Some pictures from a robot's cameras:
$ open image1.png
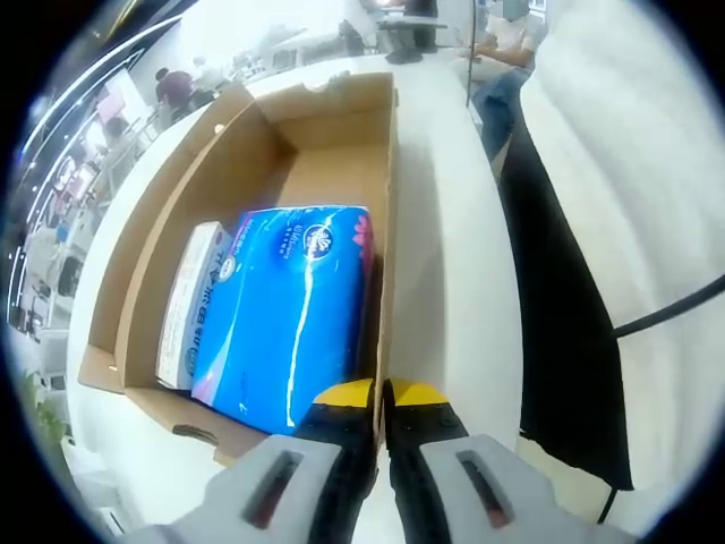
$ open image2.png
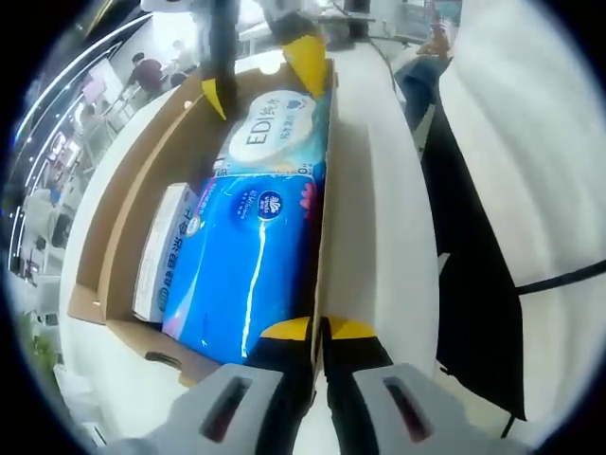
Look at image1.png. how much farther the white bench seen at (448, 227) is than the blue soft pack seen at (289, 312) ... 82 millimetres.
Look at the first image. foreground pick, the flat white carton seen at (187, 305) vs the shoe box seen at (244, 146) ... The flat white carton.
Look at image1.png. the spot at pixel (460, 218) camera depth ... 196 millimetres.
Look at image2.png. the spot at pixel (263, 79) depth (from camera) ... 185 millimetres.
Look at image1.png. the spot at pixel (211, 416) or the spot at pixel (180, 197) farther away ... The spot at pixel (180, 197).
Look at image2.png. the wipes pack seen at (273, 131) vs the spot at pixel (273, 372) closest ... The spot at pixel (273, 372).
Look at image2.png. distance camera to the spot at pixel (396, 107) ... 240 millimetres.
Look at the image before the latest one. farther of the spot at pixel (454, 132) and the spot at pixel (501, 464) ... The spot at pixel (454, 132).
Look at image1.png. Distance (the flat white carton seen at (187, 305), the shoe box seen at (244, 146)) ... 163 millimetres.
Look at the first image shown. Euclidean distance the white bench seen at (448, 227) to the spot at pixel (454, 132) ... 154 millimetres.
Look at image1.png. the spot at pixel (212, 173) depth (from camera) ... 151 millimetres.
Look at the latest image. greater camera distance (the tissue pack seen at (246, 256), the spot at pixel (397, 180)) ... The spot at pixel (397, 180).
